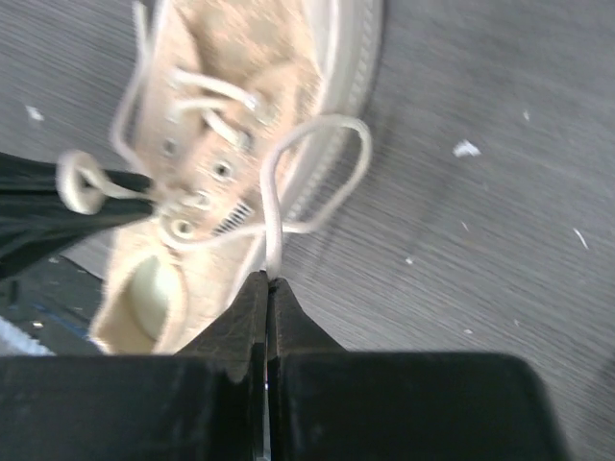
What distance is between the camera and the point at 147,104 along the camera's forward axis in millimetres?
187

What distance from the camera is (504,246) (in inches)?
8.17

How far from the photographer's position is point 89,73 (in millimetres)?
251

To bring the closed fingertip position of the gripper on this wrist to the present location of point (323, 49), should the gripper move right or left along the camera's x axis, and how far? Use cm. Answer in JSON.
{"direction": "right", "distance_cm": 2.0}

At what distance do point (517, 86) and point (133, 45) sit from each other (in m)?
0.204

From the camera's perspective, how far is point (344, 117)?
0.188 meters

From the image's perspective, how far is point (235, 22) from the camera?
0.178 m

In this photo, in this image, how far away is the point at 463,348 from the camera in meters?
0.231

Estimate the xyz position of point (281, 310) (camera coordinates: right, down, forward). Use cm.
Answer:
(-0.7, 2.1, 10.6)

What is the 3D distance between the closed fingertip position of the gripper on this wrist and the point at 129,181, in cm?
6.5

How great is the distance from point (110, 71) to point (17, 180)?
144 millimetres

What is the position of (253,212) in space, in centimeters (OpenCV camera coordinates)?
(-2.5, -0.8, 18.7)

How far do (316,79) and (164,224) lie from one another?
0.091m

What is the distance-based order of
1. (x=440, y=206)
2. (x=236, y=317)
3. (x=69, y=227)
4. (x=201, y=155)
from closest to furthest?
(x=236, y=317), (x=69, y=227), (x=201, y=155), (x=440, y=206)

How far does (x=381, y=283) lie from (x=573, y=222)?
0.094 metres

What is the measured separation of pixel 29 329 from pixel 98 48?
0.258 m

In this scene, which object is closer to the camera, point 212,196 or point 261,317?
point 261,317

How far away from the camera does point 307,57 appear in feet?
0.540

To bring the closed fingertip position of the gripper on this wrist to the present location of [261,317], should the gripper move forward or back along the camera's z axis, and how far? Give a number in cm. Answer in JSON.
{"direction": "back", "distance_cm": 4.6}

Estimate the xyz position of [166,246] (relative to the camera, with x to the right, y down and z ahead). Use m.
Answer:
(-0.066, 0.007, 0.189)

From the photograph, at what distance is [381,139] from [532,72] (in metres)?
0.068

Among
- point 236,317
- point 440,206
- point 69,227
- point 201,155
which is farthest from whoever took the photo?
point 440,206

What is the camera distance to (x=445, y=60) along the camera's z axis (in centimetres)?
19.0

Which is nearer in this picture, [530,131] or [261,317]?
[261,317]

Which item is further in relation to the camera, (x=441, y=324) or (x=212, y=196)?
(x=441, y=324)

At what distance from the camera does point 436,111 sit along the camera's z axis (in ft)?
0.650

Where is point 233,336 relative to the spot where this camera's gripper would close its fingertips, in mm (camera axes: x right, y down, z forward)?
(-2, 3, -59)
